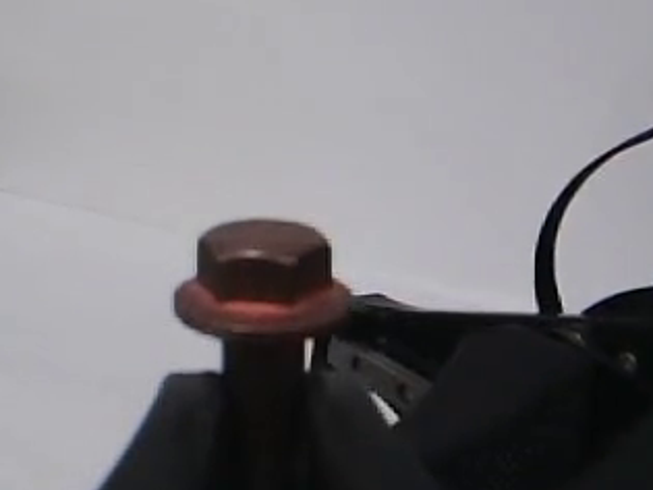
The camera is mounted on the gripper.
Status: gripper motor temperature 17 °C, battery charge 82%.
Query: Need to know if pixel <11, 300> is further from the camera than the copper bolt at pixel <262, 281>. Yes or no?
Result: Yes
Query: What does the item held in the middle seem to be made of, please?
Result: Metal, it seems
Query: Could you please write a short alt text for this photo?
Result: A reddish-brown flanged hex bolt is held upright between dark gripper fingers against a pale background.
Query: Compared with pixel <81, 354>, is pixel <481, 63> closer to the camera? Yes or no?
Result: No
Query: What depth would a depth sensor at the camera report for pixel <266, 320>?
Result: 4.2 inches
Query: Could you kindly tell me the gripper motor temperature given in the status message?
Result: The gripper motor temperature is 17 °C.
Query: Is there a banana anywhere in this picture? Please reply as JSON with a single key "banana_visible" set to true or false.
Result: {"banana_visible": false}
